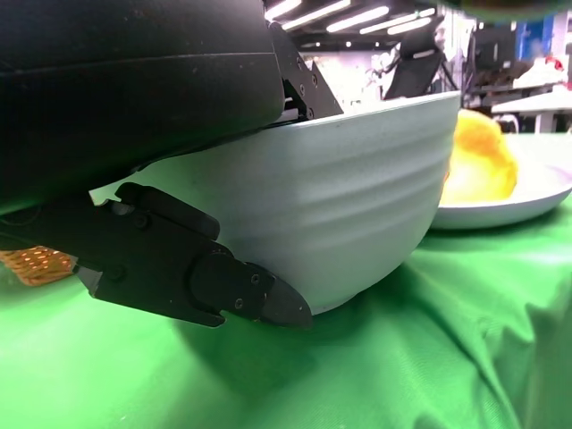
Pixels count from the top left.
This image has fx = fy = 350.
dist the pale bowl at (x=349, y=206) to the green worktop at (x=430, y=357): 7.8 cm
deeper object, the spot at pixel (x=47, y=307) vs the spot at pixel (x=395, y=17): The spot at pixel (x=395, y=17)
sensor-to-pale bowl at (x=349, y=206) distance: 12.7 cm
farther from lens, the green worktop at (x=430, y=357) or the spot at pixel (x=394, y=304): The spot at pixel (x=394, y=304)
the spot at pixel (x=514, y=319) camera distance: 16.2 cm
